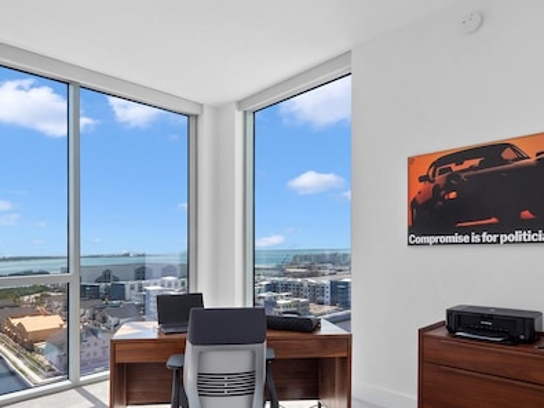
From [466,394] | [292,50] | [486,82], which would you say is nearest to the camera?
[466,394]

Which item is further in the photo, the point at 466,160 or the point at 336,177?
the point at 336,177

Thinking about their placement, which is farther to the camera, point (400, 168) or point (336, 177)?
point (336, 177)

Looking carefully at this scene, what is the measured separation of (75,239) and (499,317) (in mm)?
3496

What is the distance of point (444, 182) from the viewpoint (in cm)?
340

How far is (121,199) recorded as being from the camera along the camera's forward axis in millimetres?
4465

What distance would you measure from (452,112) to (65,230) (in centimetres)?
347

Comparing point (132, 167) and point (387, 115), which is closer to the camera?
point (387, 115)

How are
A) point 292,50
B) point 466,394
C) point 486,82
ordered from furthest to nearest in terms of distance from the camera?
point 292,50
point 486,82
point 466,394

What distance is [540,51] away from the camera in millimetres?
3087

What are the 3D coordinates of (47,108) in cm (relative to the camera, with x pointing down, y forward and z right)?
(-91, 387, -214)

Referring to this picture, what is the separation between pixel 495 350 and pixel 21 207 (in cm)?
379

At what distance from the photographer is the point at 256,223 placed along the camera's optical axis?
5.18 m

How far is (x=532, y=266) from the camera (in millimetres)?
2996

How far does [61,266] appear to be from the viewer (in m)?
3.84

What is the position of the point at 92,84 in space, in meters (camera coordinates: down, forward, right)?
(-1.18, 4.14, -1.79)

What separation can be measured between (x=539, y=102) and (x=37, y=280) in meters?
4.07

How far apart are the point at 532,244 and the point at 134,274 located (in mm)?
3610

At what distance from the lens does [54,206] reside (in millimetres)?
3839

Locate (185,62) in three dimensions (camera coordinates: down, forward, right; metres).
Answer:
(-1.34, 4.13, -0.85)

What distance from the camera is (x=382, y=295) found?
3.72 meters

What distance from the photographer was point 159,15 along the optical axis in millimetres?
3273

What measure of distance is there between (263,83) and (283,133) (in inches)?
22.8
